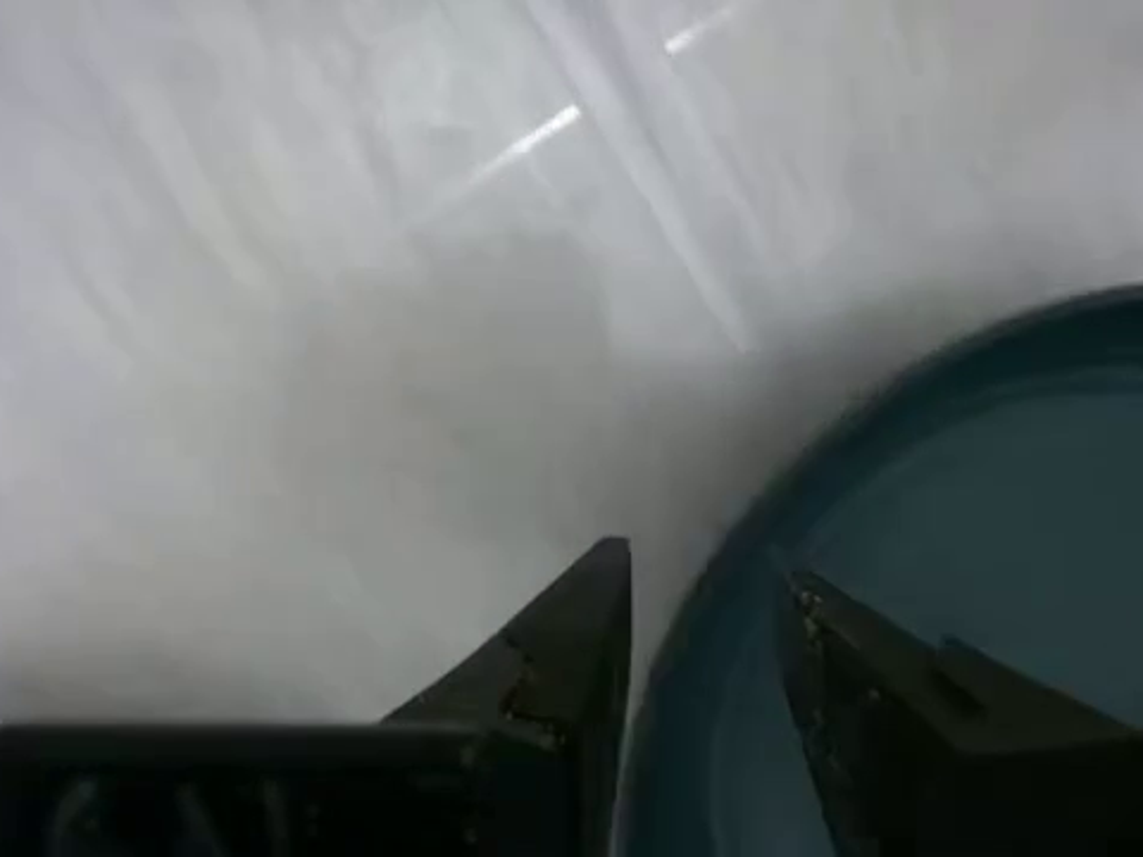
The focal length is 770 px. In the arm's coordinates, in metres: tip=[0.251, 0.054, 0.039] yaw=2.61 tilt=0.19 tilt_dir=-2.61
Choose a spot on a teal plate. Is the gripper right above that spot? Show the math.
Teal plate: pixel (1041, 572)
Where the gripper would land: (645, 476)
Offset right in the image ~ 0.083 m
Offset up in the image ~ -0.021 m
Image right, in the arm's axes = (cos(yaw), sin(yaw)) = (cos(2.61), sin(2.61)) = (-0.862, 0.507)
Image up, in the arm's axes = (-sin(yaw), cos(yaw)) = (-0.507, -0.862)
Move = offset right * image right + offset up * image up = 0.083 * (-0.862, 0.507) + (-0.021) * (-0.507, -0.862) = (-0.061, 0.060) m
Goal = tip + move = (0.251, 0.054) + (-0.061, 0.060) = (0.190, 0.114) m
Length of the move = sqrt((-0.061)**2 + 0.060**2) = 0.086 m
Lined up (within 0.02 m)? 0.086 >= 0.02, so no
